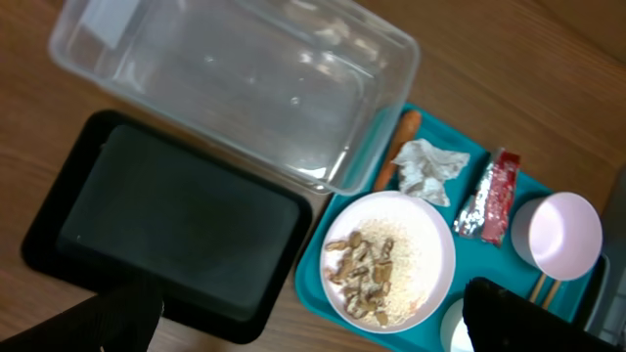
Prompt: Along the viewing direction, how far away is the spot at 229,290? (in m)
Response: 0.392 metres

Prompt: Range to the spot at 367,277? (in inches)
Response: 16.2 inches

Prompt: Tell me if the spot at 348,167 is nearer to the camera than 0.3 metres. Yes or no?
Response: No

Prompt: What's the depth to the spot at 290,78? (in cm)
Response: 41.0 centimetres

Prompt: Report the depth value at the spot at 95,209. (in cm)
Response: 36.7 centimetres

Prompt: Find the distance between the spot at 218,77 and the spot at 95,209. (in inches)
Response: 8.4 inches

